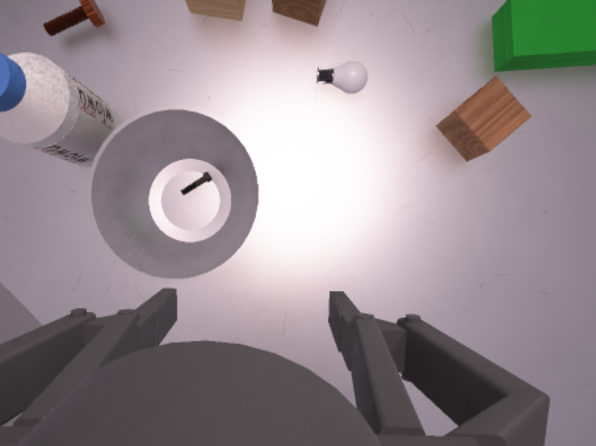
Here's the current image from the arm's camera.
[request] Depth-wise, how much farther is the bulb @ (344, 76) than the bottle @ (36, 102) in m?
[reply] approximately 0.078 metres
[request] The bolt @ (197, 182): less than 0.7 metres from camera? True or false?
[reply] true
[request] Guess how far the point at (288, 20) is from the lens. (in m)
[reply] approximately 0.317 metres
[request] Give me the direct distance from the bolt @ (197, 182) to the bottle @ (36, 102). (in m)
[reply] approximately 0.114 metres
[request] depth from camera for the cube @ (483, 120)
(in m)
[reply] approximately 0.281 metres
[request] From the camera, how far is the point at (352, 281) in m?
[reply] approximately 0.310 metres
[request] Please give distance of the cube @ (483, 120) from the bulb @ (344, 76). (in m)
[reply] approximately 0.099 metres
